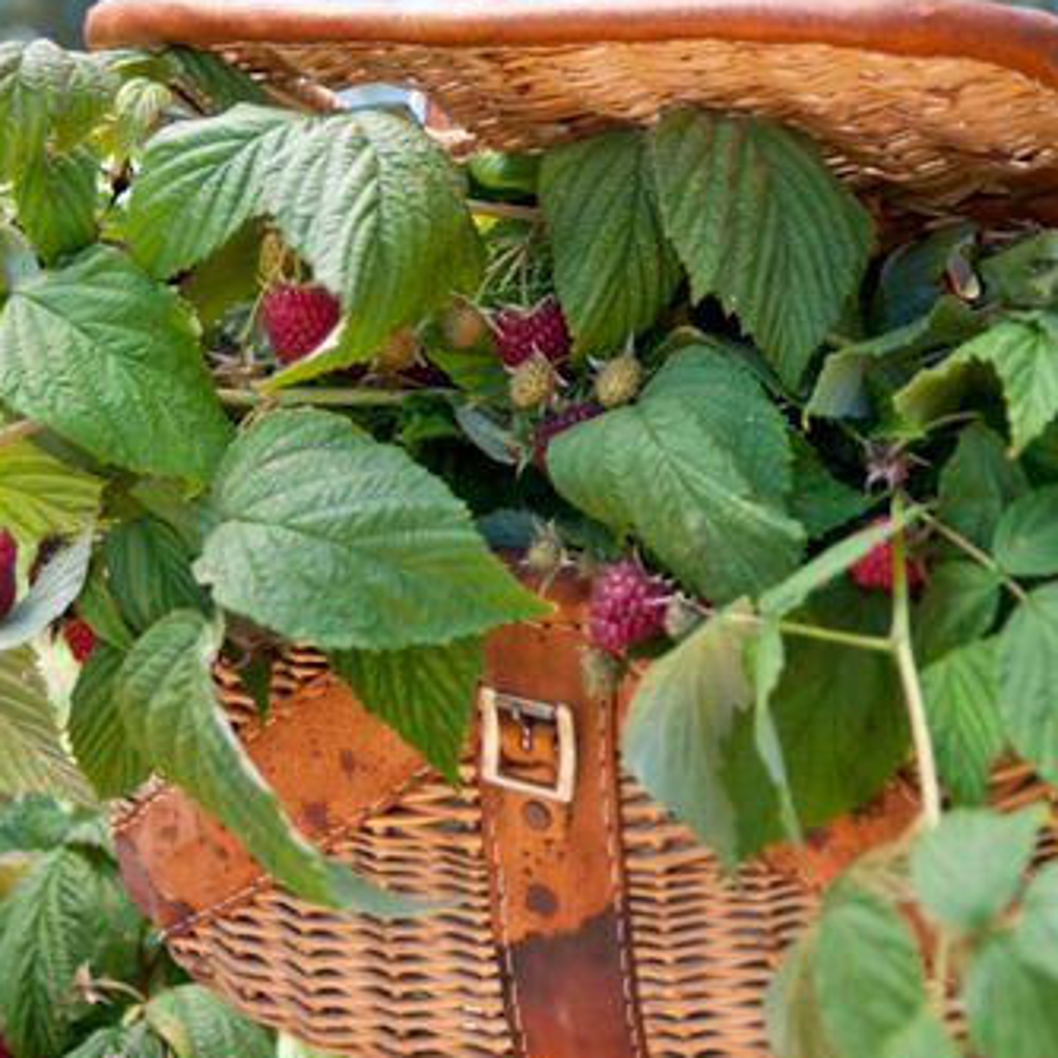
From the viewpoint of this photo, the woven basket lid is 1.129 m away.
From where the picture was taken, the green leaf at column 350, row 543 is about 1.121 m away.
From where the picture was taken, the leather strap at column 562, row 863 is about 1.194 m away.
